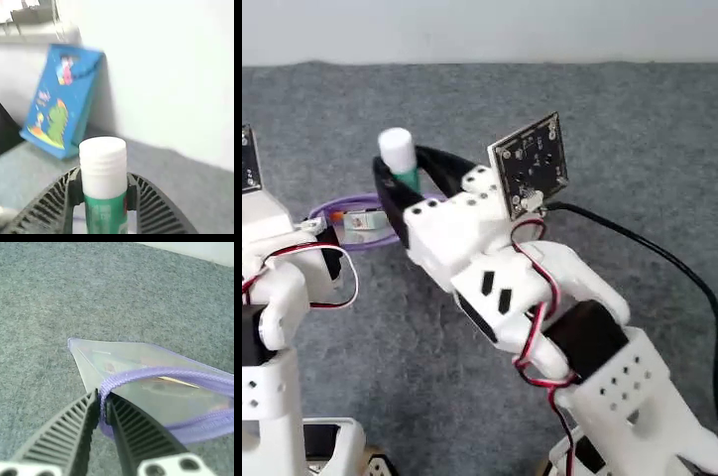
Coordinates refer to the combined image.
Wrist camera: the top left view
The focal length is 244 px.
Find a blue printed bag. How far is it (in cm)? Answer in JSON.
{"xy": [63, 103], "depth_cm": 60.7}
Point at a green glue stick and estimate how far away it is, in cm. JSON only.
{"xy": [104, 200], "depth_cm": 11.2}
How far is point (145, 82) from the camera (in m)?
0.533
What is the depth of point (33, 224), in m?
0.085
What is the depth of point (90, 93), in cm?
57.2
